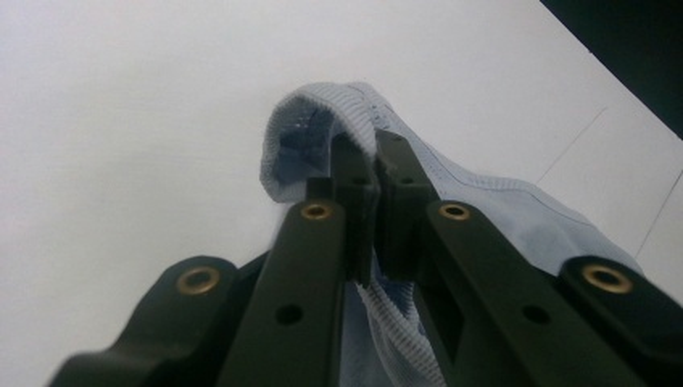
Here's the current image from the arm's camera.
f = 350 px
Q: From the camera, how far is the spot at (202, 368), in centimetres?
A: 5.3
Q: Which of the spot at (588, 202) and the spot at (377, 357) is at the front, depth-wise?
A: spot at (377, 357)
Q: depth from camera for the spot at (403, 242)
[centimetres]
A: 8.9
Q: Pick the nearer of the spot at (86, 183) and the spot at (517, 344).
A: spot at (517, 344)
Q: Find the depth of the spot at (258, 197). [centimetres]
A: 19.1
